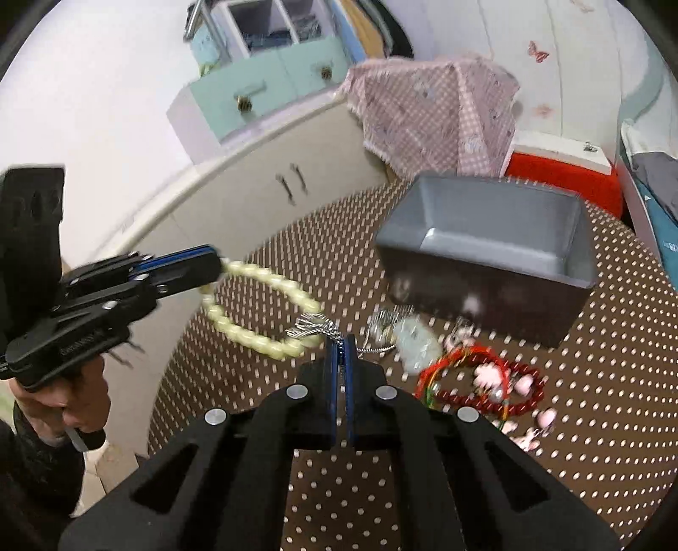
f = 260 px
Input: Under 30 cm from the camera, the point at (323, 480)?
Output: yes
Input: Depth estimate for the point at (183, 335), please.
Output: 27.8 cm
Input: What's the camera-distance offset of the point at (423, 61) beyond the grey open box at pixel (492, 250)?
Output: 59.3 cm
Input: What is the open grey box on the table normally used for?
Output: It is normally used for holding or storing things.
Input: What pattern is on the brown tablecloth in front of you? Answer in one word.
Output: Dotted
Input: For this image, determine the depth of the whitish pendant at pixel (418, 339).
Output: 18.2 cm
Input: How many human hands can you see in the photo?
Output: Just one
